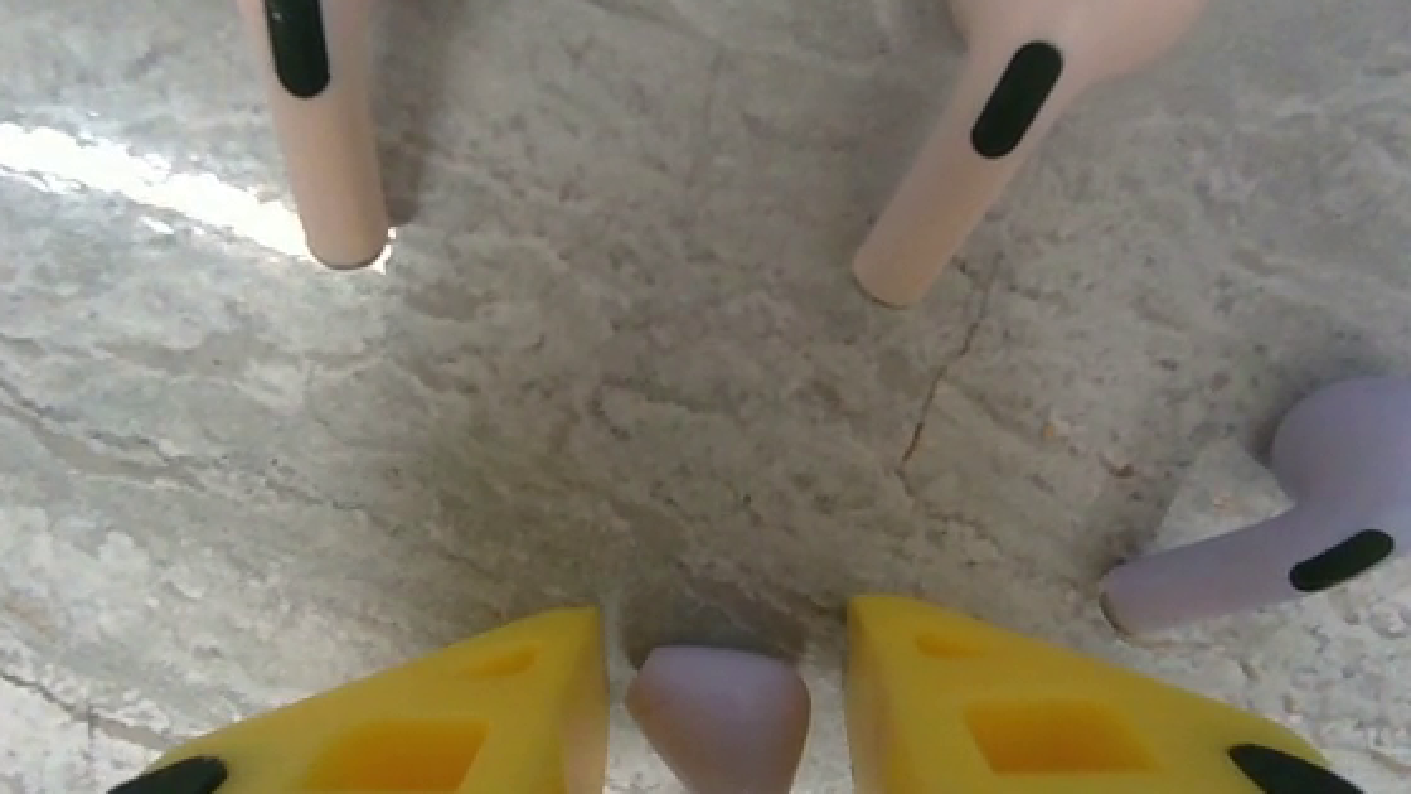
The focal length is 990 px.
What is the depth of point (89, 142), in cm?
7.1
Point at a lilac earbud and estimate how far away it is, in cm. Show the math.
Pixel: (724, 714)
Opposite edges: (670, 768), (808, 729)
Size in pixels = √((808 − 670)² + (768 − 729)²) = 143 px
Actual size ≈ 1.3 cm
Distance from the camera = focal length × actual size ÷ size in pixels = 990 × 1.3 ÷ 143 = 9.0 cm
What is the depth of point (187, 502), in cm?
8.5
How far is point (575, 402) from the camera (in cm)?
8.2
